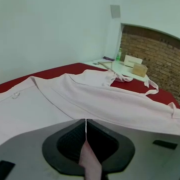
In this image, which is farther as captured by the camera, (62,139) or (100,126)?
(100,126)

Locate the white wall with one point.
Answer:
(22, 16)

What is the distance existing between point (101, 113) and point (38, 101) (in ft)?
0.596

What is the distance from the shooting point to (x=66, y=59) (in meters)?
0.507

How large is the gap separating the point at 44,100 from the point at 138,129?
27.0 cm

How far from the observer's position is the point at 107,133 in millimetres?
73

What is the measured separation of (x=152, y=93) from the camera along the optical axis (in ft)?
1.123

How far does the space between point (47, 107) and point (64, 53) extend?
0.424m

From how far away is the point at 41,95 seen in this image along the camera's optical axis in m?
0.219

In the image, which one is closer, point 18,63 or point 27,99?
point 27,99

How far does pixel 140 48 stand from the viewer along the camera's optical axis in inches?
42.33

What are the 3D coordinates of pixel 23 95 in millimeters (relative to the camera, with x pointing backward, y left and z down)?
(-200, 220, 23)

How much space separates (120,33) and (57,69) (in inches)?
48.65

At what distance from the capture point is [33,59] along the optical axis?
0.306 metres

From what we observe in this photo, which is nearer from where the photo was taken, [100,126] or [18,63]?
[100,126]

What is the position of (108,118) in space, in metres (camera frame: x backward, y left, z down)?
(-0.175, -0.046, 0.068)

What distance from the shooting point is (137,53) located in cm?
113.8

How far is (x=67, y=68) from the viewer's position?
18.82 inches
